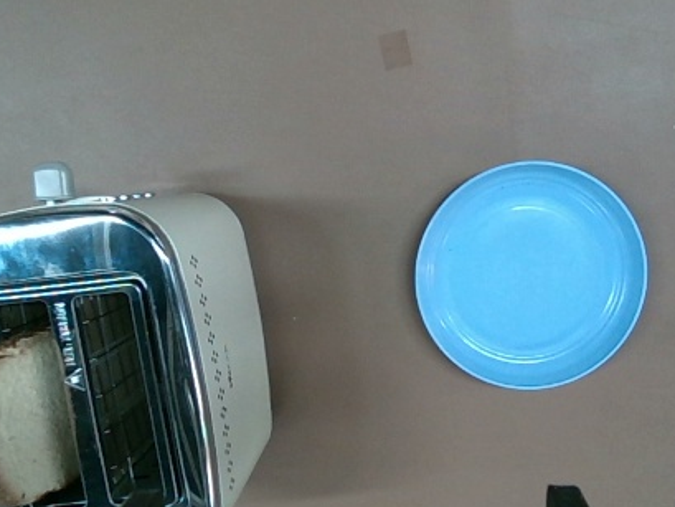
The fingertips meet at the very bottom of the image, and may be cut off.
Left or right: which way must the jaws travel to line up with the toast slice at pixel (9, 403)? left
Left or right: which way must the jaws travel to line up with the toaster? left
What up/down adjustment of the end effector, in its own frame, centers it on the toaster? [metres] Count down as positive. -0.029
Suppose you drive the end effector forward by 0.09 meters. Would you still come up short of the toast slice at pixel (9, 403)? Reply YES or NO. YES
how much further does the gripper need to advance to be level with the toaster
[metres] 0.227
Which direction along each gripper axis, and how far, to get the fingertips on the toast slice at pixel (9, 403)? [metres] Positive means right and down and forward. [-0.223, 0.043, 0.208]
